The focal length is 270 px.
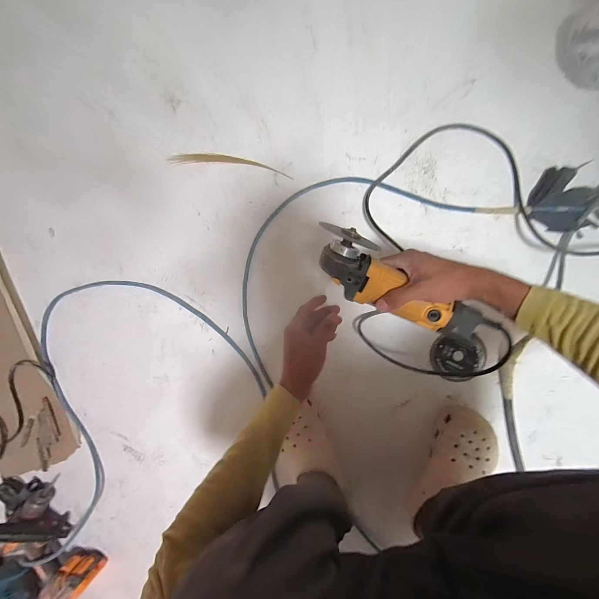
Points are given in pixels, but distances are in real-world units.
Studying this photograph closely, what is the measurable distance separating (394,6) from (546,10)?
250 millimetres

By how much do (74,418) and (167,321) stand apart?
12.86 inches

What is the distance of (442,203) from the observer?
1.654ft

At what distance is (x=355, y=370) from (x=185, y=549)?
1.206 ft

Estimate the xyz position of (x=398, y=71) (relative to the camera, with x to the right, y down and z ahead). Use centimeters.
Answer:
(17.6, -40.4, 48.6)

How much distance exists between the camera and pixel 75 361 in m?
0.621

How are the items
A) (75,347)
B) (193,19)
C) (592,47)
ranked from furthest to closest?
1. (75,347)
2. (193,19)
3. (592,47)

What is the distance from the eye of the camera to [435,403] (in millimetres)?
526

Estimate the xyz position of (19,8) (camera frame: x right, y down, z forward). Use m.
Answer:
(-0.585, -0.607, 0.574)

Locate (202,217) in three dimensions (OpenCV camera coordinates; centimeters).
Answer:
(-19.8, -16.7, 56.0)

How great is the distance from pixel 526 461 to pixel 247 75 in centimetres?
90.1

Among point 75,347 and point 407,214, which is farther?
point 75,347

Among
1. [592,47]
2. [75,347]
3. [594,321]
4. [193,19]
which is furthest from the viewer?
[75,347]

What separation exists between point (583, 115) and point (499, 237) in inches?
8.74

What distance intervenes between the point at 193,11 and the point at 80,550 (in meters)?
1.201

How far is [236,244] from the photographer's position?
0.551m

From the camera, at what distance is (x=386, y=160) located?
1.661 feet

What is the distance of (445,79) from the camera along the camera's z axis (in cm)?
48.1

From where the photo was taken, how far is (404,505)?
54.8 cm

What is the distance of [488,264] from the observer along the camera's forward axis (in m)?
0.504

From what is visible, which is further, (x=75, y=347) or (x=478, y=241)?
(x=75, y=347)

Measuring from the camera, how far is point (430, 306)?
14.57 inches

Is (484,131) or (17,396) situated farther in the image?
(17,396)
